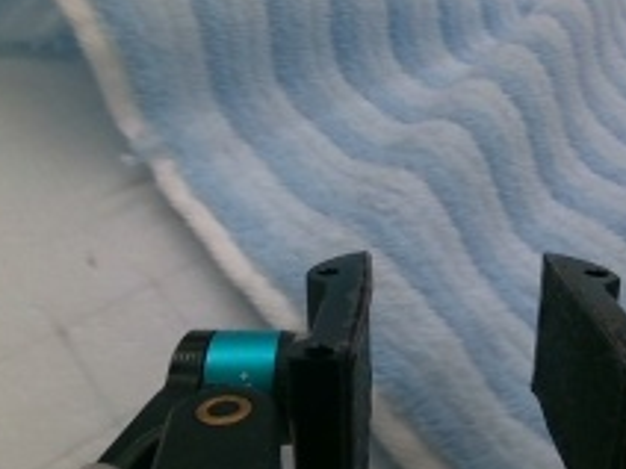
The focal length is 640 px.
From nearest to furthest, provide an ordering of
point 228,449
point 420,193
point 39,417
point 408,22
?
point 228,449 → point 39,417 → point 420,193 → point 408,22

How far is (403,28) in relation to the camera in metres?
0.18

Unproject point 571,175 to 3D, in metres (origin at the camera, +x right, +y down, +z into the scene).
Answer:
(0.070, -0.016, 0.168)

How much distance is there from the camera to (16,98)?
17.6 cm

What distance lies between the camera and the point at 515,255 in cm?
14.2

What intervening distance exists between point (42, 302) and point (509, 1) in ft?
0.54

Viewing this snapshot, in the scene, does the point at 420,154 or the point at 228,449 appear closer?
the point at 228,449

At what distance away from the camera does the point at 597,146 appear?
0.581ft

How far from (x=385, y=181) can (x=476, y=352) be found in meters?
0.05

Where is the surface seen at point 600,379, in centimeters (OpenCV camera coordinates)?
(3.4, 1.7, 7.1)

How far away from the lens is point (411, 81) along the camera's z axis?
0.18 metres

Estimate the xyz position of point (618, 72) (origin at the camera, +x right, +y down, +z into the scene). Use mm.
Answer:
(100, -53, 202)

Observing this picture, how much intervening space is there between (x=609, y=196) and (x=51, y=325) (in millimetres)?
136

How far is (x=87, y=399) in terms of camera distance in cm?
12.1

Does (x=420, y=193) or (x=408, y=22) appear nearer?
(x=420, y=193)

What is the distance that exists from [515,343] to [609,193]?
6.8cm

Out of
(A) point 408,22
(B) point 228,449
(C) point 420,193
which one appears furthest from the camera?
(A) point 408,22

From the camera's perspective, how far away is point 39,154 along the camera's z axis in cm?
16.2

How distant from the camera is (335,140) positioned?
6.51 inches

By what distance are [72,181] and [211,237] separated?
0.126 feet

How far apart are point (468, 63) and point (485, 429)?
0.11 m

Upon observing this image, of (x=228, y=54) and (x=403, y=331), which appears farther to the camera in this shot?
(x=228, y=54)

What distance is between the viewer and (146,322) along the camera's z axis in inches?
5.19
